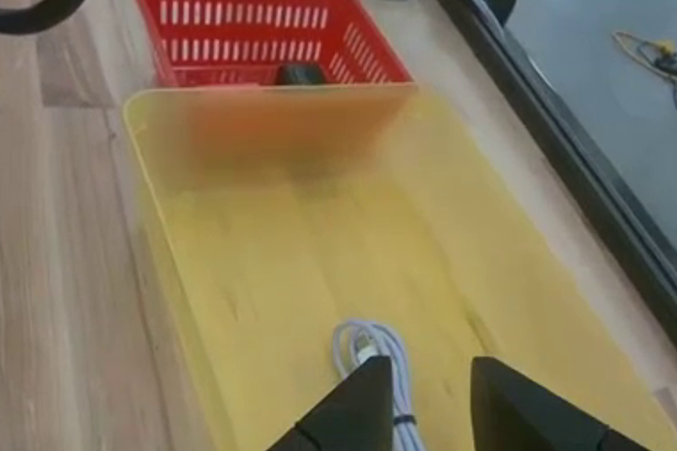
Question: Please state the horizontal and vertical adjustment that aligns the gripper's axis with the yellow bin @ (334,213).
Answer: Left by 3.9 centimeters; down by 3.3 centimeters.

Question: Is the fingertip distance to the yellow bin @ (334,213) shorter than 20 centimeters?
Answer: No.

